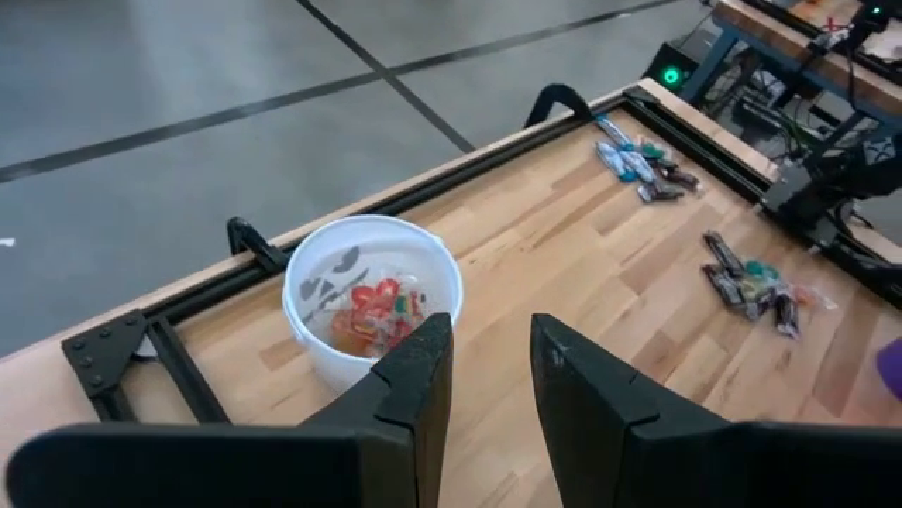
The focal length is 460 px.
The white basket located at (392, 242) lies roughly 13.5 in from the fingertips.
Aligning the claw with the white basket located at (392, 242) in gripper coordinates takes 2.8 in left and 3.2 in down.
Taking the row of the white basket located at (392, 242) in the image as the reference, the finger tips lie below it.
